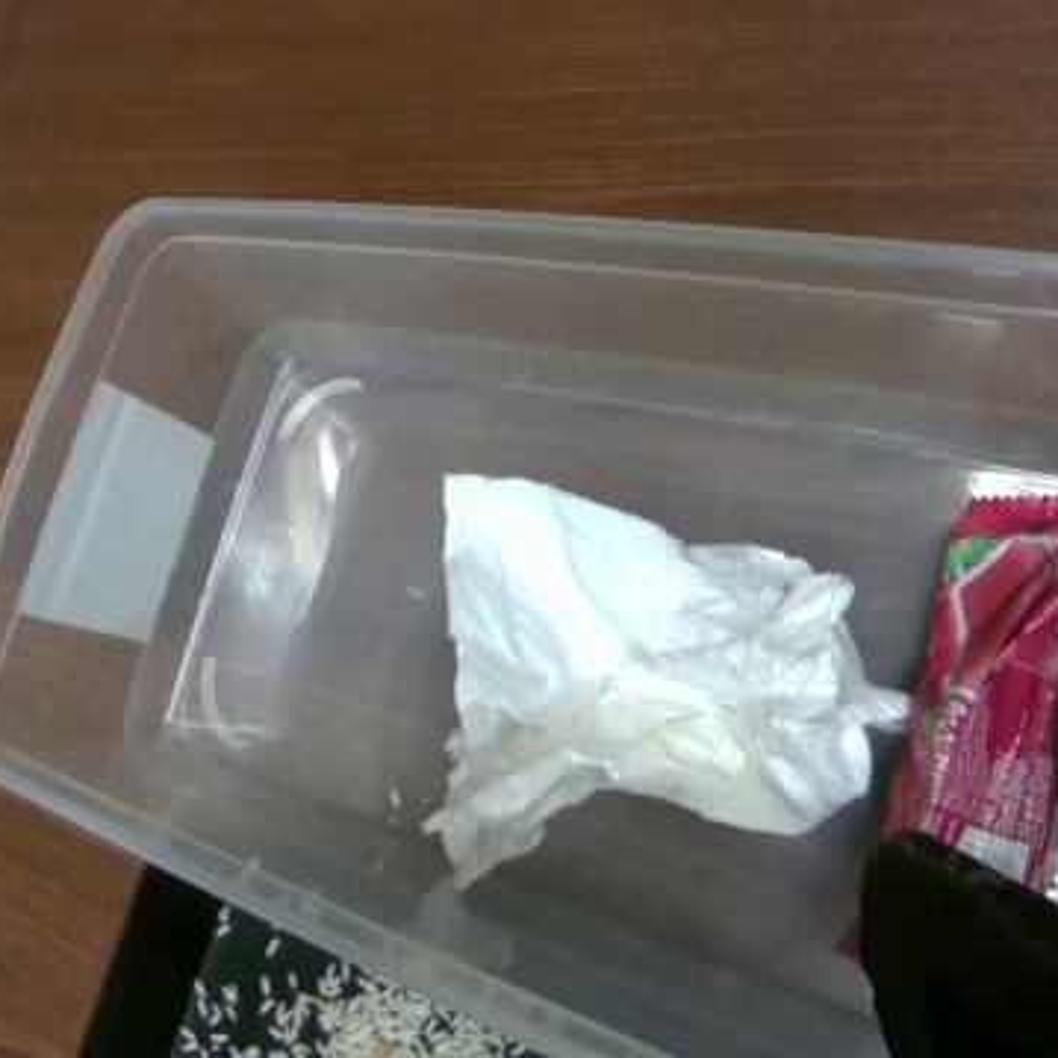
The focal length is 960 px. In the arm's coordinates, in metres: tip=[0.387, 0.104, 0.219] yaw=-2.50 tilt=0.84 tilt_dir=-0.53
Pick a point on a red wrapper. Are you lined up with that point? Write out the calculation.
Red wrapper: pixel (1032, 552)
Where the gripper would land if it went straight down: (693, 843)
Error right in the picture ~ 0.096 m
Error up in the picture ~ 0.075 m
Picture right, in the arm's axes = (cos(yaw), sin(yaw)) = (cos(-2.50), sin(-2.50)) = (-0.801, -0.598)
Picture up, in the arm's axes = (-sin(yaw), cos(yaw)) = (0.598, -0.801)
Move = error right * picture right + error up * picture up = 0.096 * (-0.801, -0.598) + 0.075 * (0.598, -0.801) = (-0.032, -0.117) m
New position = tip + move = (0.387, 0.104) + (-0.032, -0.117) = (0.355, -0.013) m
Length of the move = sqrt((-0.032)**2 + (-0.117)**2) = 0.121 m
Lined up (within 0.02 m)? 0.121 >= 0.02, so no
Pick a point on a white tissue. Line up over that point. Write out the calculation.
White tissue: pixel (658, 679)
Where the gripper would land if it went straight down: (693, 843)
Error right in the picture ~ -0.002 m
Error up in the picture ~ 0.045 m
Picture right, in the arm's axes = (cos(yaw), sin(yaw)) = (cos(-2.50), sin(-2.50)) = (-0.801, -0.598)
Picture up, in the arm's axes = (-sin(yaw), cos(yaw)) = (0.598, -0.801)
Move = error right * picture right + error up * picture up = -0.002 * (-0.801, -0.598) + 0.045 * (0.598, -0.801) = (0.029, -0.035) m
New position = tip + move = (0.387, 0.104) + (0.029, -0.035) = (0.416, 0.069) m
Length of the move = sqrt(0.029**2 + (-0.035)**2) = 0.045 m
Lined up to begin with (within 0.02 m)? 0.045 >= 0.02, so no
